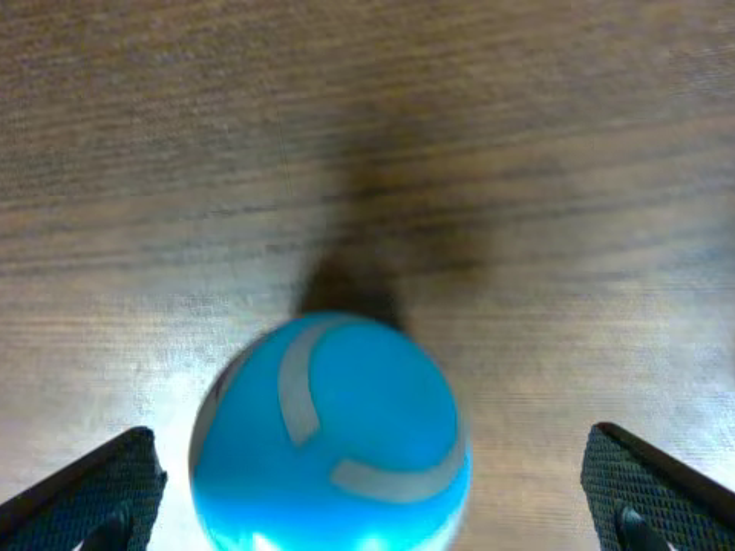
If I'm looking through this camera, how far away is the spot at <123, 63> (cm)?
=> approx. 11.9 cm
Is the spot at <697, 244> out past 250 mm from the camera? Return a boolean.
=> false
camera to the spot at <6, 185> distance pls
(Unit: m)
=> approx. 0.138 m
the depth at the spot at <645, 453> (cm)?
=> approx. 7.7 cm
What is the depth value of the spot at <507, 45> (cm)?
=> approx. 10.1 cm
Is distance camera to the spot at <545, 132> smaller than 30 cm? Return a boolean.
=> true
